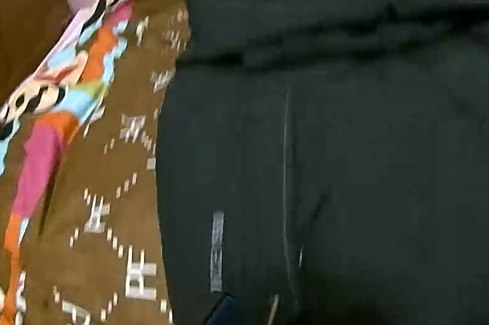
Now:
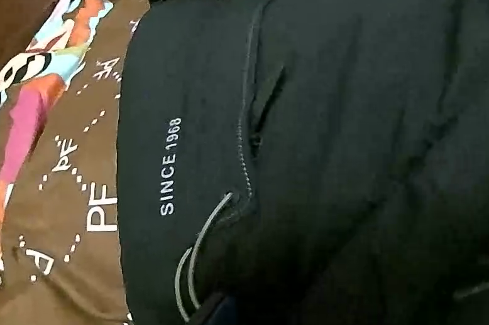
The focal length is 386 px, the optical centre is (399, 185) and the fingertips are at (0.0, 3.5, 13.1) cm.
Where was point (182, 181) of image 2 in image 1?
[231, 274]
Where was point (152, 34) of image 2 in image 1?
[182, 103]
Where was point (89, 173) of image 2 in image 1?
[125, 237]
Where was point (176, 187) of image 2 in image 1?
[225, 280]
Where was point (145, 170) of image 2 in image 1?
[192, 258]
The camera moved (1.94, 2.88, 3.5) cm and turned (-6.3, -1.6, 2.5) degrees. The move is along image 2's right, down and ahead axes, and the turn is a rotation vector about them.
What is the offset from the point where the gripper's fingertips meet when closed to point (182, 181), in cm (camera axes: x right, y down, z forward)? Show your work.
Same point in image 1: (231, 274)
Lens distortion: too large to triangulate
Estimated depth ≈ 14.9 cm
Right of the camera ≈ -9.4 cm
Down from the camera ≈ -0.2 cm
From the fingertips = (right, down, depth) - fingertips = (-9.4, -0.2, 14.9) - (0.0, 3.5, 13.1) = (-9.4, -3.7, 1.8) cm
Between the fingers? no
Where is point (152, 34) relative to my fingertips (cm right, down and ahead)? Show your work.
Same point in image 1: (182, 103)
Lens distortion: too large to triangulate
Estimated depth ≈ 23.2 cm
Right of the camera ≈ -18.7 cm
Down from the camera ≈ -11.5 cm
From the fingertips = (right, down, depth) - fingertips = (-18.7, -11.5, 23.2) - (0.0, 3.5, 13.1) = (-18.7, -15.0, 10.1) cm
Between the fingers? no
